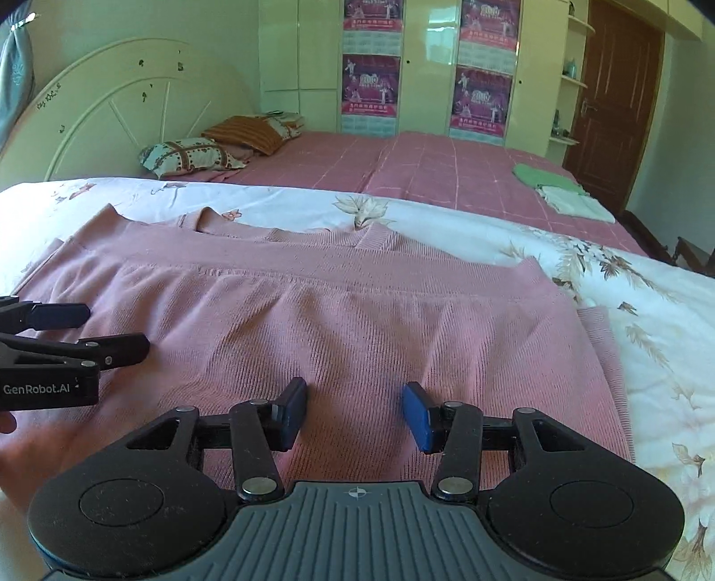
### How far off is the floral sheet located at 626,286 from whoever took this picture?
A: 12.0 cm
B: 23.2 cm
B

### what depth is the surface at 261,65 at
A: 584.3 cm
B: 395.2 cm
C: 180.8 cm
D: 267.3 cm
C

### how far away is the surface at 115,370 from the camera in this shot
A: 2.8 cm
B: 14.7 cm
C: 4.9 cm
D: 8.5 cm
B

### Where along the depth axis is the surface at 401,438, counting from the camera?
A: 13.8 cm
B: 6.4 cm
A

### what is distance between the surface at 261,65 and the floral sheet located at 626,286
A: 140.5 cm
B: 781.0 cm
C: 248.9 cm
D: 440.9 cm
C

### Give the depth of the surface at 149,488 relative to the camera.
A: 2.2 cm
B: 4.9 cm
C: 23.0 cm
D: 10.6 cm
B

### Which is closer to the camera if you compare the surface at 242,338 and the surface at 141,264?
A: the surface at 141,264
B: the surface at 242,338
B

